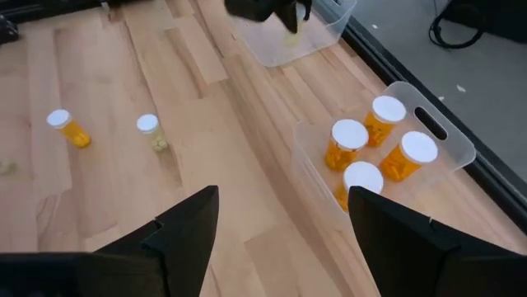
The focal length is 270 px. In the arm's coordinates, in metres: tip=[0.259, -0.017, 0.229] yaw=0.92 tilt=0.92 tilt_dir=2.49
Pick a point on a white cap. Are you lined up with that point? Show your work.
White cap: pixel (417, 144)
Where the gripper would land if lowered vertically: (270, 276)
Offset right in the picture ≈ 0.185 m
Offset up in the picture ≈ 0.142 m
Picture right, in the arm's axes = (cos(yaw), sin(yaw)) = (cos(0.92), sin(0.92)) = (0.606, 0.796)
Picture up, in the arm's axes = (-sin(yaw), cos(yaw)) = (-0.796, 0.606)
Move = offset right × picture right + offset up × picture up = 0.185 × (0.606, 0.796) + 0.142 × (-0.796, 0.606) = (-0.001, 0.233) m
New position = tip + move = (0.259, -0.017) + (-0.001, 0.233) = (0.258, 0.216) m
Distance to move = √((-0.001)² + 0.233²) = 0.233 m
Lined up (within 0.02 m)? 0.233 ≥ 0.02, so no
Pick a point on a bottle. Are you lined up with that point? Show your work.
Bottle: pixel (59, 120)
Where the gripper would land if lowered vertically: (270, 276)
Offset right in the picture ≈ -0.275 m
Offset up in the picture ≈ 0.176 m
Picture right, in the arm's axes = (cos(yaw), sin(yaw)) = (cos(0.92), sin(0.92)) = (0.606, 0.796)
Picture up, in the arm's axes = (-sin(yaw), cos(yaw)) = (-0.796, 0.606)
Move = offset right × picture right + offset up × picture up = -0.275 × (0.606, 0.796) + 0.176 × (-0.796, 0.606) = (-0.307, -0.112) m
New position = tip + move = (0.259, -0.017) + (-0.307, -0.112) = (-0.048, -0.129) m
Distance to move = √((-0.307)² + (-0.112)²) = 0.327 m
Lined up (within 0.02 m)? 0.327 ≥ 0.02, so no
